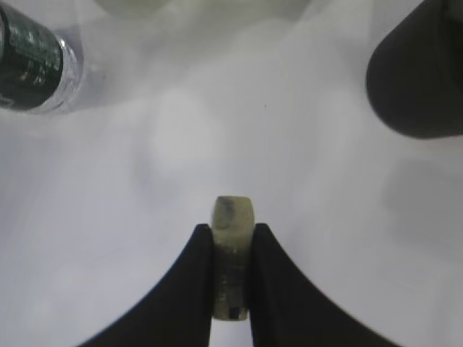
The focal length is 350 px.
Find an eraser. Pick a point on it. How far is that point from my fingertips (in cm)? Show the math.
Where the fingertips would meet: pixel (229, 234), depth: about 12.1 cm
Eraser: pixel (231, 246), depth: about 10.2 cm
Forward = object depth - fingertip depth = 10.2 - 12.1 = -1.9 cm
Right of the fingertips: about 0.1 cm
Down from the fingertips: about 0.0 cm
Total distance = sqrt(forward^2 + right^2 + down^2) = sqrt((-1.9)^2 + 0.1^2 + 0.0^2) = 1.9 cm
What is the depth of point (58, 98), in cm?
24.6
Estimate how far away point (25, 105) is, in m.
0.227
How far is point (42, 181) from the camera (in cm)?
27.1
